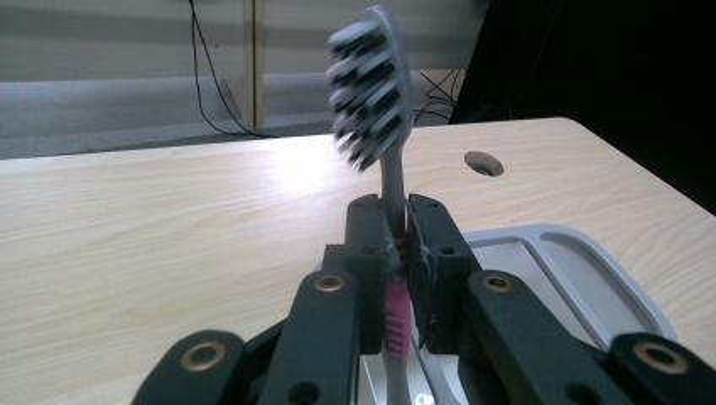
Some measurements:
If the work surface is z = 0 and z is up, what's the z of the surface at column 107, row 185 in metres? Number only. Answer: 0.000
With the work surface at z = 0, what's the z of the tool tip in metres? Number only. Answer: 0.154
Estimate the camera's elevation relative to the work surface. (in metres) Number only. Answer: 0.233
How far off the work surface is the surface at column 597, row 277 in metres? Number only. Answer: 0.105
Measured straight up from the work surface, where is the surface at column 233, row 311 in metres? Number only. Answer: 0.000
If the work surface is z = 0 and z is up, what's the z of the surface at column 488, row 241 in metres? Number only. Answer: 0.110
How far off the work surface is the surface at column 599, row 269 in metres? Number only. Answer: 0.109
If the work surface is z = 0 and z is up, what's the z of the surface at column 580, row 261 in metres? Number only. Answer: 0.106
